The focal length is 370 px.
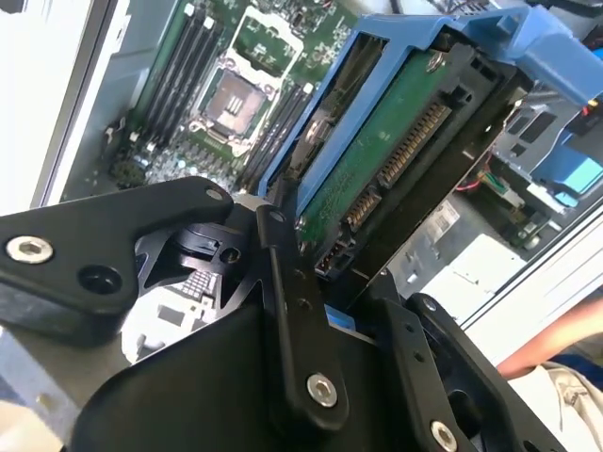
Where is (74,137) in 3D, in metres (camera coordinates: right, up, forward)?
(-0.181, 0.070, 0.298)

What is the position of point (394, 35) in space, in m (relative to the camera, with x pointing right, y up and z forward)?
(0.033, 0.065, 0.128)

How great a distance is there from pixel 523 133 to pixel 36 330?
0.39m

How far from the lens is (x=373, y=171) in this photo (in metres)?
0.11

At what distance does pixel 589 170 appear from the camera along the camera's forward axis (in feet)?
1.03

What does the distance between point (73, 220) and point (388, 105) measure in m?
0.09

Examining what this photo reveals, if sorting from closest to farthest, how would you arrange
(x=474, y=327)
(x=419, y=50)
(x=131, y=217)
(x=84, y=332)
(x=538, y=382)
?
(x=84, y=332)
(x=131, y=217)
(x=419, y=50)
(x=474, y=327)
(x=538, y=382)

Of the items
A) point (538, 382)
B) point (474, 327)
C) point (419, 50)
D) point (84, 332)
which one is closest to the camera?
point (84, 332)

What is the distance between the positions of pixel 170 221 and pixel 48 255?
0.03 m

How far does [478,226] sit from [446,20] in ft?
0.93

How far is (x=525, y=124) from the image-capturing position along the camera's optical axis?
13.73 inches

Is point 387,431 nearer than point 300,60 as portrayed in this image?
Yes

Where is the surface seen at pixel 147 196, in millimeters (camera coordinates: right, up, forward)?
(-38, 7, 93)

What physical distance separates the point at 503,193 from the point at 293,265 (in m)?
0.36

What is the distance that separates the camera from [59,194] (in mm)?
319

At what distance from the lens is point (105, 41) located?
26.3cm

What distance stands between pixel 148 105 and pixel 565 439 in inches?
38.52

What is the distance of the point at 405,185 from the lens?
104mm

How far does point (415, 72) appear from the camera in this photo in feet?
0.36

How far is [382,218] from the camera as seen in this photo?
10.9cm

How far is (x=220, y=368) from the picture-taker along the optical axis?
6.9 centimetres

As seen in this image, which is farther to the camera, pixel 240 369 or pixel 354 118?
pixel 354 118
